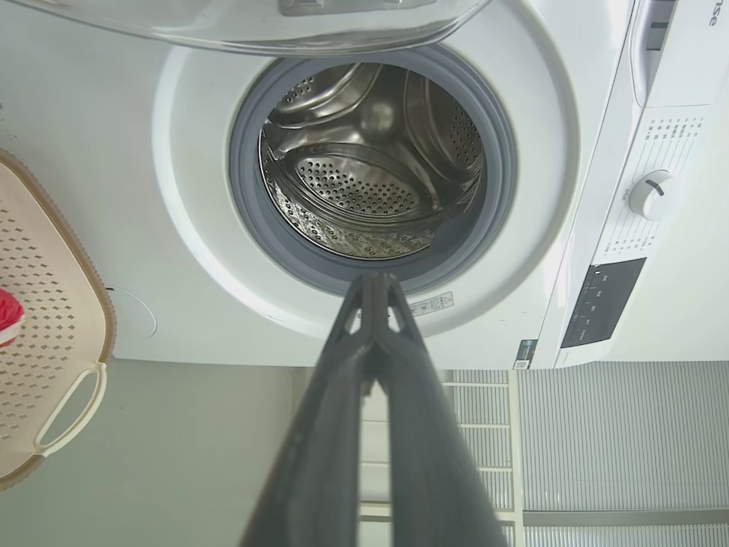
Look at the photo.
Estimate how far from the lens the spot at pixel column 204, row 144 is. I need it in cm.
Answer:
44.1cm
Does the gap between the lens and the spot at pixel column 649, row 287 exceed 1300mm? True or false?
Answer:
false
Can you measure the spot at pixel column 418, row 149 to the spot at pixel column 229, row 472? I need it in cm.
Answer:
107.9cm
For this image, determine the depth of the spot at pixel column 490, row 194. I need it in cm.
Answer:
44.7cm
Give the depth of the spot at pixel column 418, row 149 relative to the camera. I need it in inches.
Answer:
30.9in
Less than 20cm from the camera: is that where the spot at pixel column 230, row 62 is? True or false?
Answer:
false
